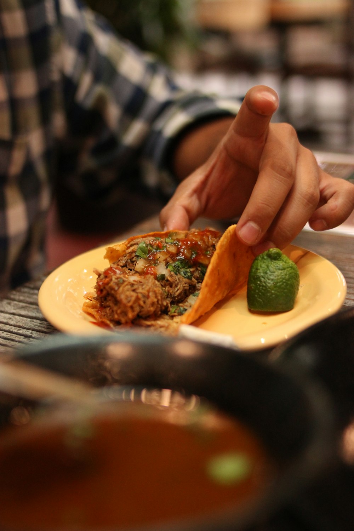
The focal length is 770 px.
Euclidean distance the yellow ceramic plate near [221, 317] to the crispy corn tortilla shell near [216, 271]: 0.028 meters
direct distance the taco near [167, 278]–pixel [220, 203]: 0.125 meters
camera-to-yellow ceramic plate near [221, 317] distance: 0.468 meters
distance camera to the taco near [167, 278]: 0.474 meters
